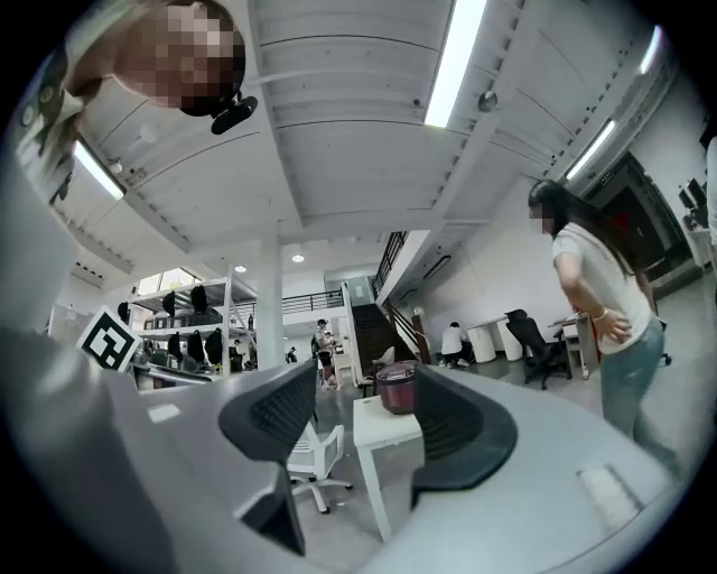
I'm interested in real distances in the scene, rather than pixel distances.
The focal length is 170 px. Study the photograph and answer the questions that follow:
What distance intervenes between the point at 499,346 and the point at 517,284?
128.7 cm

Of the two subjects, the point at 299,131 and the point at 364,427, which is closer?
the point at 364,427

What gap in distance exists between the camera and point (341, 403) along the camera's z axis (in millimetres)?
2394

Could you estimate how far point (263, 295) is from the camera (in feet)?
5.517

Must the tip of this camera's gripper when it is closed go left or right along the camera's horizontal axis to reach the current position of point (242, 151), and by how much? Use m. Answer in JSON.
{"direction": "left", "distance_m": 1.101}

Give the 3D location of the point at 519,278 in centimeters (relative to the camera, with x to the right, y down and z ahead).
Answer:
(254.2, -6.8, 217.0)

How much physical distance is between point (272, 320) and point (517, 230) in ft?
11.957

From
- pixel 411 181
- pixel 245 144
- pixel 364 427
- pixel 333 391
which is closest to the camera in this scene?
pixel 364 427

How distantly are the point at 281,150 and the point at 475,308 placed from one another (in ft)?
13.721

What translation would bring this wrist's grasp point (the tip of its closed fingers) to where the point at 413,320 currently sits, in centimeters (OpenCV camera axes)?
(116.5, 80.3, 362.3)

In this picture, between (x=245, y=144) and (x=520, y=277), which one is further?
(x=520, y=277)

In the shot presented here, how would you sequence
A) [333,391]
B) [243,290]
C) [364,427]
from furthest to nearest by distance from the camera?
[333,391], [243,290], [364,427]

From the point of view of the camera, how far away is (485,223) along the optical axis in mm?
2685

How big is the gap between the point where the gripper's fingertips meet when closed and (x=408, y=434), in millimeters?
732

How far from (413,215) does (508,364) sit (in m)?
2.768

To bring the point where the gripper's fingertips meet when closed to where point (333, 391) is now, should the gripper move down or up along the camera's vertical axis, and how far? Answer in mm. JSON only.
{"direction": "down", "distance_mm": 2291}

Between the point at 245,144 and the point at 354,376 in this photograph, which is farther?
the point at 354,376

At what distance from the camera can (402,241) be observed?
12.887 ft

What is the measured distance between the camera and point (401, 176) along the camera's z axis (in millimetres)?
1806

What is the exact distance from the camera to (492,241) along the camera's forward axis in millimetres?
2615

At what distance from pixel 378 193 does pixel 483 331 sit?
119.41 inches

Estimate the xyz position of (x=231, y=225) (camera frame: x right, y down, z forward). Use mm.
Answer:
(-1812, -781, 1899)

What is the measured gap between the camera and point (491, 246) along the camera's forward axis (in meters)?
2.666

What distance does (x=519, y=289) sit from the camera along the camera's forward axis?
7.180 feet

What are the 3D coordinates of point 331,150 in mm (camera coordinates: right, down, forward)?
(-318, -1294, 1389)

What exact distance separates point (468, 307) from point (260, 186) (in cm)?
433.5

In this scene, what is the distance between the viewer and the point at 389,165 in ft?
5.416
